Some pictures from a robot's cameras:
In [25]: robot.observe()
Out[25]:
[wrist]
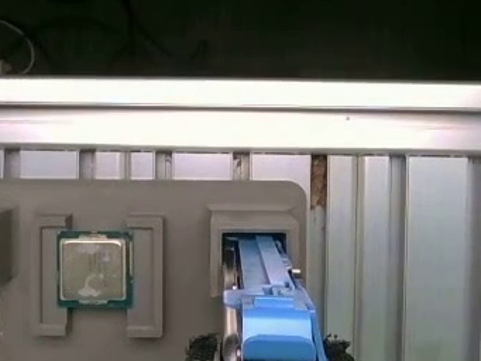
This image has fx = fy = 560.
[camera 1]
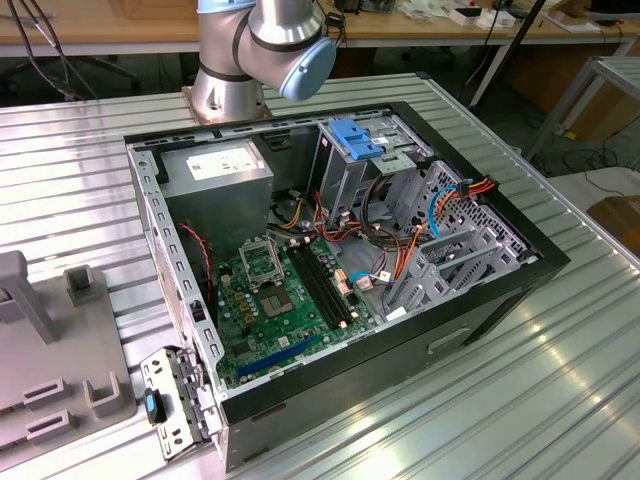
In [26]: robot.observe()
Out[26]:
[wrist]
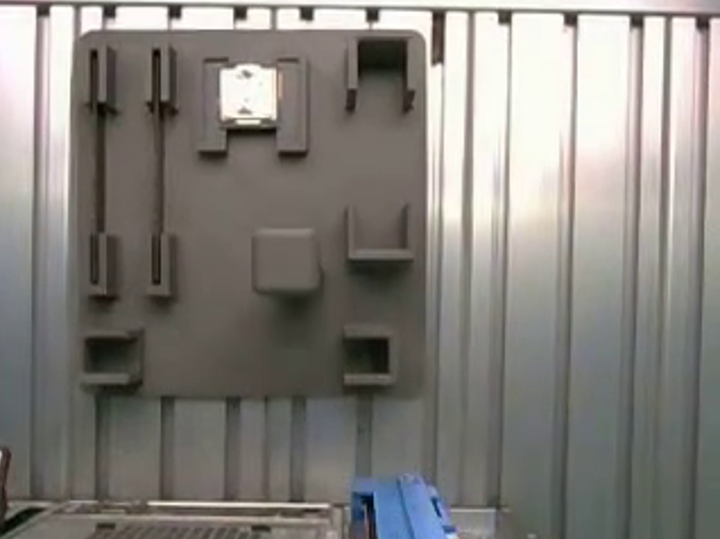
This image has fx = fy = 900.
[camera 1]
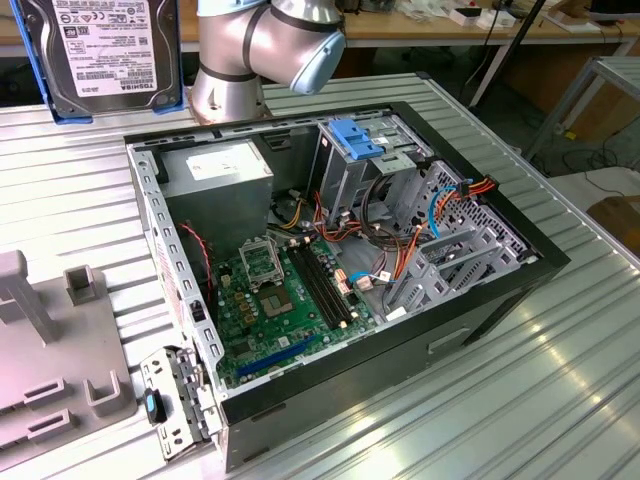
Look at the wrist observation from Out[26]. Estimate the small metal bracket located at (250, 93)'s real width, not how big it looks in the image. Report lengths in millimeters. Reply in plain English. To fit around the small metal bracket located at (250, 93), the fingers should spread 34 millimetres.
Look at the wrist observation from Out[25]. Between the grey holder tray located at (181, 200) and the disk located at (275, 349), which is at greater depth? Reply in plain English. Of the two, the grey holder tray located at (181, 200) and the disk located at (275, 349), the farther is the grey holder tray.
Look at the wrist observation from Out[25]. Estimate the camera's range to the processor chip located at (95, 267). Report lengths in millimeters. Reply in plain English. From the lens, the processor chip located at (95, 267) is about 269 millimetres away.
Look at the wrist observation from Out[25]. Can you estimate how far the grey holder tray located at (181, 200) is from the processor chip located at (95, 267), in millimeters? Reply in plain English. The straight-line distance between the processor chip located at (95, 267) and the grey holder tray located at (181, 200) is 52 millimetres.
